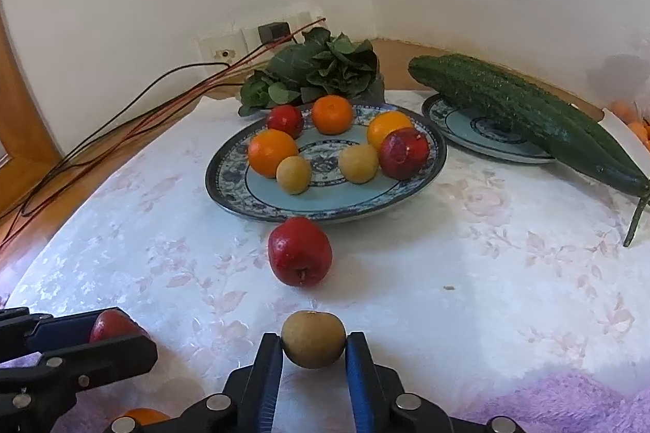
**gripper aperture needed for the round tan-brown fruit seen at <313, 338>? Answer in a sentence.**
That'd be about 2.4 cm.

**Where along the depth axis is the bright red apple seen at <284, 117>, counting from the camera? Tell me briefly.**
Looks like 24.2 cm.

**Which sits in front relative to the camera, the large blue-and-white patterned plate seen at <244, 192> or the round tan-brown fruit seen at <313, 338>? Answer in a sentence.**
The closer one is the round tan-brown fruit.

